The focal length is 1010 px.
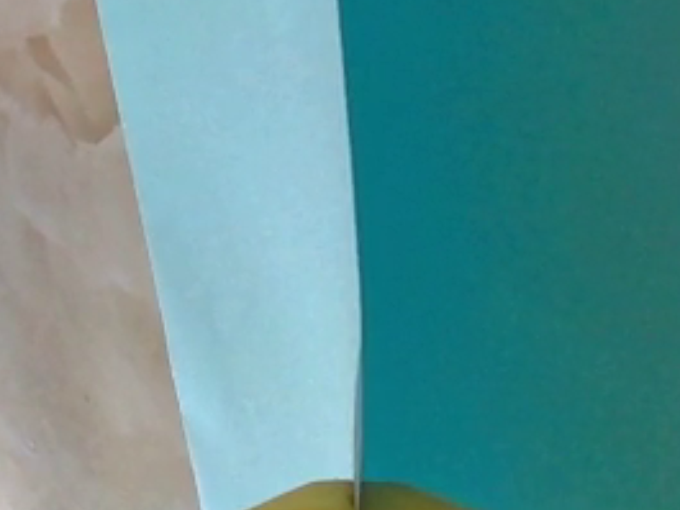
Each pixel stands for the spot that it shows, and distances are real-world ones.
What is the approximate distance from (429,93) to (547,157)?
0.049 ft

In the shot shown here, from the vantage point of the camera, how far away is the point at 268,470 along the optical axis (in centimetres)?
17.4

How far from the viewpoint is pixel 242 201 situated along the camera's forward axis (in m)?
0.150

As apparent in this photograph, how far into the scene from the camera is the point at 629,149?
0.097 metres

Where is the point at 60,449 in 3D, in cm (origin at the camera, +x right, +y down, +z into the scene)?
(-6.8, 4.7, 25.0)

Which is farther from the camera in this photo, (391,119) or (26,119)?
(26,119)

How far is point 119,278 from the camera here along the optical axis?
191 millimetres

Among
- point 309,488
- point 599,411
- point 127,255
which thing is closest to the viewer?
point 309,488

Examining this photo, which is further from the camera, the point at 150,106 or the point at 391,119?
the point at 150,106

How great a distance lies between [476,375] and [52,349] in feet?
0.450

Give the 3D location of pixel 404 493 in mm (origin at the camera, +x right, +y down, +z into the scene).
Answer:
(6, 20, 89)

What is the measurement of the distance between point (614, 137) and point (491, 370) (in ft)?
0.108

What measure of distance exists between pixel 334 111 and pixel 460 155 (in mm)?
22

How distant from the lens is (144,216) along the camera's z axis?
17.4 cm

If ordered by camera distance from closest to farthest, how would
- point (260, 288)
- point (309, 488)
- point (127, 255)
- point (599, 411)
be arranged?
point (309, 488), point (599, 411), point (260, 288), point (127, 255)

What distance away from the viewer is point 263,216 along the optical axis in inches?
5.80

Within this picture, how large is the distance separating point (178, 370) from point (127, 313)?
0.017 m

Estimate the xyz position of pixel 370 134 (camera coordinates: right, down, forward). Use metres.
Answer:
(0.004, -0.014, 0.116)

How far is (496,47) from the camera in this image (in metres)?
0.101

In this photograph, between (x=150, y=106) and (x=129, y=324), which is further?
(x=129, y=324)

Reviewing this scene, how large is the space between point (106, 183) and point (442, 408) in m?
0.085

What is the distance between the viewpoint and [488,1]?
100 millimetres

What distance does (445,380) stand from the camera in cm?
12.1
